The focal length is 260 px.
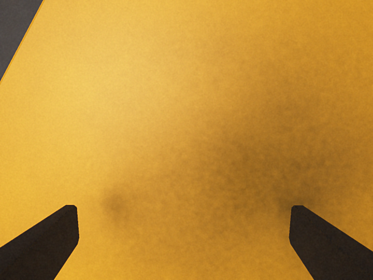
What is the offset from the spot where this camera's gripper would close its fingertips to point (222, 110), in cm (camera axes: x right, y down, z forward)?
(1.7, -4.7, 1.3)

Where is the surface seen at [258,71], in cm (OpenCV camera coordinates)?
(3.2, -3.1, 11.5)

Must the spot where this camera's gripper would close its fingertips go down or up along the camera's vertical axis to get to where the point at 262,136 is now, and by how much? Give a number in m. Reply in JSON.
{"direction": "up", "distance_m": 0.036}

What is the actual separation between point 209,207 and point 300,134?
0.056 meters

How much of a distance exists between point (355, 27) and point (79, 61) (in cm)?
12.3

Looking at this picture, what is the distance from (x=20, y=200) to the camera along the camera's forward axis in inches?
4.96

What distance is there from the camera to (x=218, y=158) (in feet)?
0.400

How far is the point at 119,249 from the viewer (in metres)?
0.130

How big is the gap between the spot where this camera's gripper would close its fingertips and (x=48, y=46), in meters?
0.097

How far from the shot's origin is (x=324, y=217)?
5.00 inches

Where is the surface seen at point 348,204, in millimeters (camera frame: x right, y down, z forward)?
(79, 32, 126)

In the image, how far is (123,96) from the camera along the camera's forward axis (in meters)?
0.117

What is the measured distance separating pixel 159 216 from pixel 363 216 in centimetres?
10.1

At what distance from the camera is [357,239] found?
0.129 metres

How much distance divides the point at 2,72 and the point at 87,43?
1.513 ft

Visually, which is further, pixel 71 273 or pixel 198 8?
pixel 71 273

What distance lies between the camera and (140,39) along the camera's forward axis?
113 millimetres

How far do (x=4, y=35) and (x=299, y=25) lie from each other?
1.563 feet

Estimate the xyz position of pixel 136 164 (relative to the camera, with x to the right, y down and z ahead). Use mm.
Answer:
(-24, 12, 123)

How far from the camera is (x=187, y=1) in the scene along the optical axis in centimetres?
11.1

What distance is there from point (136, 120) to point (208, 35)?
50mm

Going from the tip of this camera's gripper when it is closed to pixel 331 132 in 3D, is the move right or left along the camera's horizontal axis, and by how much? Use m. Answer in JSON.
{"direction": "right", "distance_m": 0.069}

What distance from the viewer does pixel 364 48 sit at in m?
0.113
